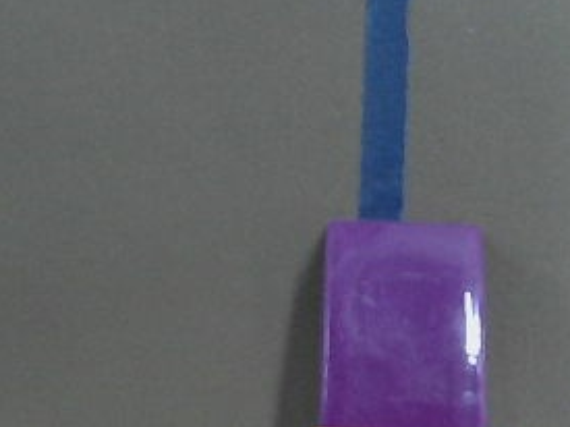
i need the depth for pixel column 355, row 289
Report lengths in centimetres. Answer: About 18.4 cm
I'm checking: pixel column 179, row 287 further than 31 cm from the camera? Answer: No
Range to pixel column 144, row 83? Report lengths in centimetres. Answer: About 21.7 cm
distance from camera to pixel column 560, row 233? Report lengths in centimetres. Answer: About 21.0 cm
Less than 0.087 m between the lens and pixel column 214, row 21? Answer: No
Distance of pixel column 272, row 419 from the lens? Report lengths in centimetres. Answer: About 21.5 cm
